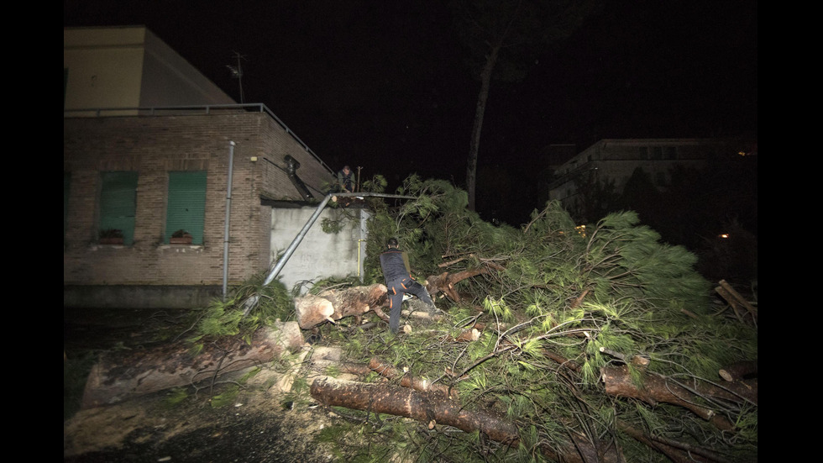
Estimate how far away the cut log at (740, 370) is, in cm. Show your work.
Edge pixels: (718, 374), (757, 368)
True size ≈ 33.6 cm
Size in pixels = √((757 − 718)² + (374 − 368)²) = 39 px
Focal length ≈ 300 px
Depth = focal length × true size / size in pixels = 300 × 33.6 / 39 = 258.5 cm
